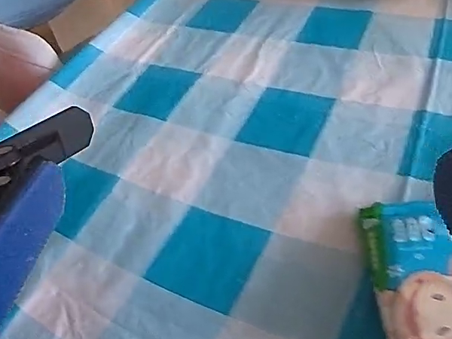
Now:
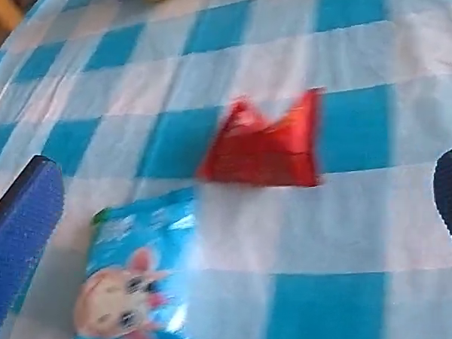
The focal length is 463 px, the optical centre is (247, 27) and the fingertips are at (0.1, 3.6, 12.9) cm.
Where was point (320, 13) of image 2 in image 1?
out of view
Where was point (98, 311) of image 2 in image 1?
[432, 320]
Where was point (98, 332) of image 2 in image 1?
out of view
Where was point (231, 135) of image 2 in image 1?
out of view
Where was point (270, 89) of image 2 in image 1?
out of view
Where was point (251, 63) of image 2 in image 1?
out of view
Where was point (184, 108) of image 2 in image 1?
[446, 112]
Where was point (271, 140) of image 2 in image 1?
out of view
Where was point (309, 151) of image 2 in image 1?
out of view
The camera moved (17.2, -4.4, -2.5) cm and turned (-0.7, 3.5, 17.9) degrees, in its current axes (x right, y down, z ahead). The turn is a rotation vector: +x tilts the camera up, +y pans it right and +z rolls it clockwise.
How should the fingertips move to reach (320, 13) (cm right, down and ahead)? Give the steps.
In image 1: out of view, so can't triangulate
Estimated depth ≈ 33.8 cm
Right of the camera = (x − centre x) × depth / focal length = (320 − 247) × 33.8 / 463 = 5.3 cm
Down from the camera = (y − centre y) × depth / focal length = (13 − 27) × 33.8 / 463 = -1.0 cm
Offset = (right, down, depth) − fingertips = (5.3, -1.0, 33.8) − (0.1, 3.6, 12.9) = (5.2, -4.6, 20.9) cm
Between the fingers? no
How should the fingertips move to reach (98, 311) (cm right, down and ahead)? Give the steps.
In image 1: (432, 320)
Lens distortion: too large to triangulate
Estimated depth ≈ 18.4 cm
Right of the camera ≈ -7.2 cm
Down from the camera ≈ 13.7 cm
Offset = (right, down, depth) − fingertips = (-7.2, 13.7, 18.4) − (0.1, 3.6, 12.9) = (-7.3, 10.1, 5.5) cm
Between the fingers? no
